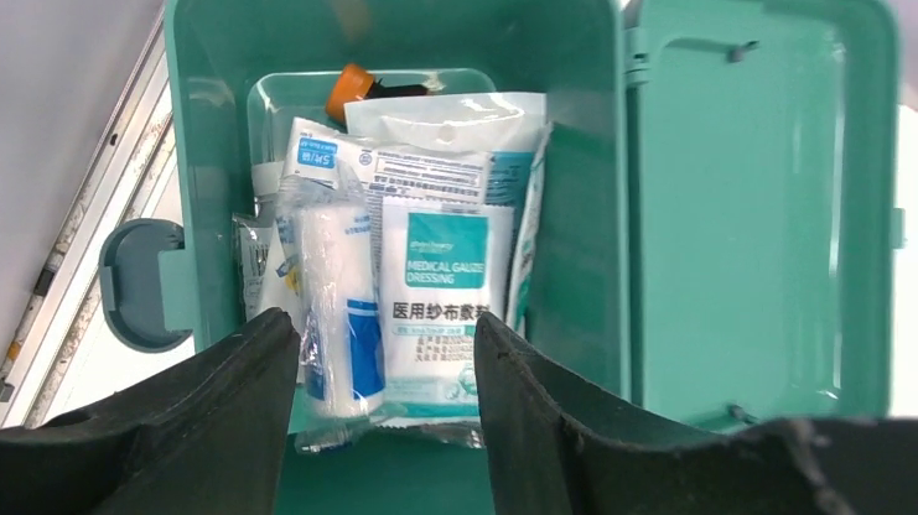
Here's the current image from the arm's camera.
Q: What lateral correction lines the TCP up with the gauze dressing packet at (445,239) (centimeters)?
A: right 2.3
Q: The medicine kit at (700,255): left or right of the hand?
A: right
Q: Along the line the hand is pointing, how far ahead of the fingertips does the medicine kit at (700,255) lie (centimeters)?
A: 7.9
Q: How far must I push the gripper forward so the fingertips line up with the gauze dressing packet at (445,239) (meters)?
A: 0.072
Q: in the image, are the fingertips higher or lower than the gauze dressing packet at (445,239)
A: lower
